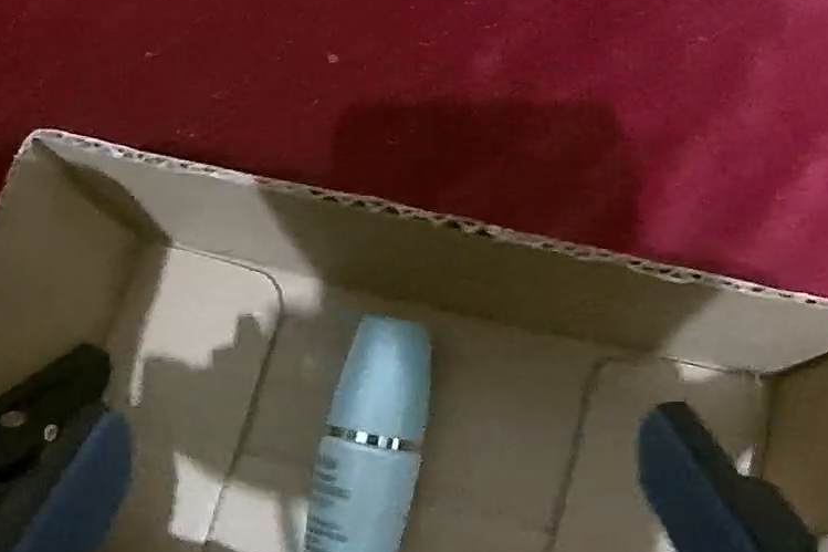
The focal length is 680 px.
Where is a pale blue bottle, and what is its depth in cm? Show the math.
Position in the image: (367, 458)
Edge pixels: (313, 473), (414, 491)
Apparent size = sqrt((414 - 313)**2 + (491 - 473)**2) = 103 px
Actual size ~ 2.6 cm
Distance = focal length * actual size / apparent size = 680 * 2.6 / 103 = 17.2 cm
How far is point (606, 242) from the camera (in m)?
0.20
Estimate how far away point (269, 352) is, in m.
0.20
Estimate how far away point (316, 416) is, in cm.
18.7
